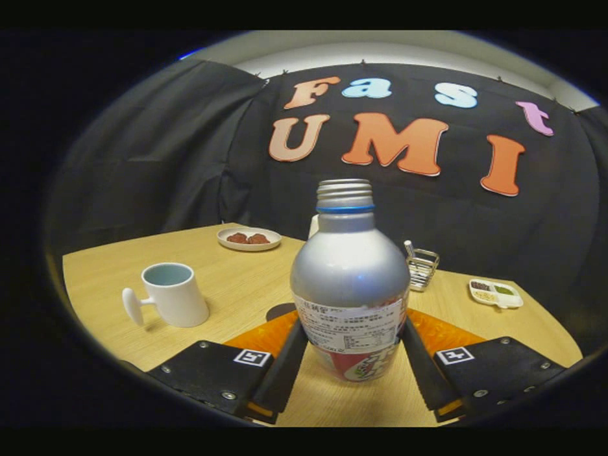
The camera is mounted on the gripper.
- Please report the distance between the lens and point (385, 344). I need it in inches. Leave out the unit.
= 3.9
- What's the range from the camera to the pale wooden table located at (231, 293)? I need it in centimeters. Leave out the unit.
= 36.7
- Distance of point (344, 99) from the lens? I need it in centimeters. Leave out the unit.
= 75.2
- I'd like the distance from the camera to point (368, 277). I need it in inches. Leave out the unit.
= 3.5
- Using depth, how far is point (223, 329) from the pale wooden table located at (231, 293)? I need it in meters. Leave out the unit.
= 0.112
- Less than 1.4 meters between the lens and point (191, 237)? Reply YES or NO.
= YES.
